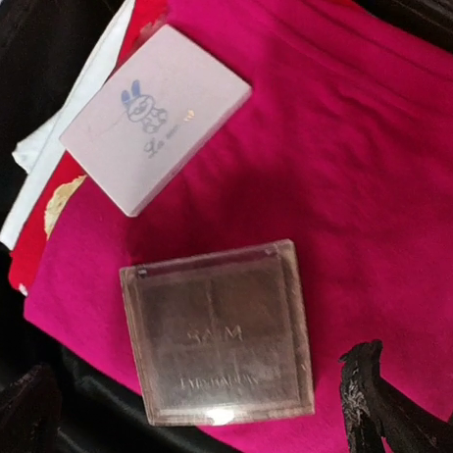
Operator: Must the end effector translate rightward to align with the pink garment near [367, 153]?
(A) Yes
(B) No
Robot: A
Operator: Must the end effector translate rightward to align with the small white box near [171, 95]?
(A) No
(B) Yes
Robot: A
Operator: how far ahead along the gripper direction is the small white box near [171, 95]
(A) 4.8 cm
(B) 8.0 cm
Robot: B
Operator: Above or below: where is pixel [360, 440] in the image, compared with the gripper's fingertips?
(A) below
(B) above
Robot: A
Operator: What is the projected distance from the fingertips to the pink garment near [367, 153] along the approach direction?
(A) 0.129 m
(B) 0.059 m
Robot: B
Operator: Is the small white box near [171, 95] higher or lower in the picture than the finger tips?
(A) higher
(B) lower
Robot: A
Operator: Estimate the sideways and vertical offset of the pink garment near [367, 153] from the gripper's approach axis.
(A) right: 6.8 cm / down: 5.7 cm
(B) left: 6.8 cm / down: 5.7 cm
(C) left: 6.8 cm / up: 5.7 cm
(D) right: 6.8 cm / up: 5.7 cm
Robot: D
